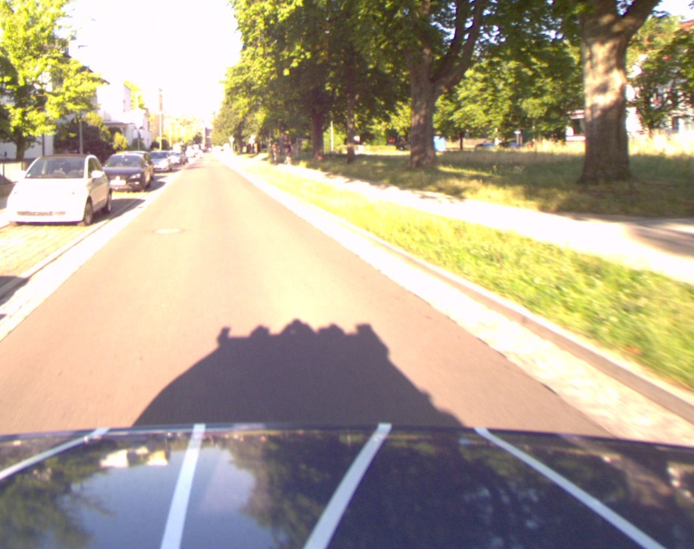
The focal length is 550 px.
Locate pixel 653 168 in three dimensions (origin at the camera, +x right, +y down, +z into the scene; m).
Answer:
(9.20, -3.57, 20.02)

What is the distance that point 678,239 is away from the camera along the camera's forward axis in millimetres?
9189

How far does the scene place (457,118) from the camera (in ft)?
218

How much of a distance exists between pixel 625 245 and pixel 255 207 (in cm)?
865

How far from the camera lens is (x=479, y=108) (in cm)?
6717

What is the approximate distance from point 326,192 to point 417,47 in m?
8.25

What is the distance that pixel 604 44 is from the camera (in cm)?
1253

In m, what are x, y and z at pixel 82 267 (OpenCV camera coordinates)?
(-3.79, 0.00, 7.38)

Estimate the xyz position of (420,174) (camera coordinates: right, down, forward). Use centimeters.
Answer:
(243, -362, 2084)

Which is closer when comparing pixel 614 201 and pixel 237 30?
pixel 614 201

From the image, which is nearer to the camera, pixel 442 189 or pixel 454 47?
pixel 442 189

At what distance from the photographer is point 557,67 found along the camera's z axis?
2066cm

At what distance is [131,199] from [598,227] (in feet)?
42.4

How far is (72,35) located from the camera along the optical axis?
18.2 metres

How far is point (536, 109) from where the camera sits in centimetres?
5587

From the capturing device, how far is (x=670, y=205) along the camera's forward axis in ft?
37.2

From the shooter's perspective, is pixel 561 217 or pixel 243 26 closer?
pixel 561 217

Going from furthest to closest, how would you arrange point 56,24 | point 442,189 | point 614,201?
point 56,24
point 442,189
point 614,201

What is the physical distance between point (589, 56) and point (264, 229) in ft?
26.2

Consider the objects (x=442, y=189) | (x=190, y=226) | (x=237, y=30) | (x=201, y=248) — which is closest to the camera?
(x=201, y=248)

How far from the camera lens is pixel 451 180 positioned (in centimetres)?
1855

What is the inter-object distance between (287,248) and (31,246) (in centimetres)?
449

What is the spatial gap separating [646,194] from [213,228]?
8223mm
